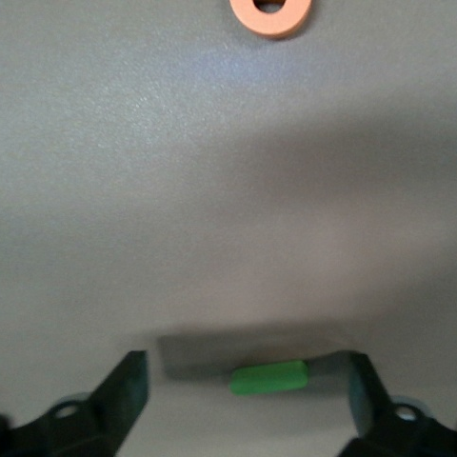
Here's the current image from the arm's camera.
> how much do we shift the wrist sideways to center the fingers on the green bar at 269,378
With respect to the gripper tips, the lateral displacement of the green bar at 269,378 is 0.008 m right.
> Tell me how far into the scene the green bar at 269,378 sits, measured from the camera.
The camera sees the green bar at 269,378 at a depth of 0.146 m.
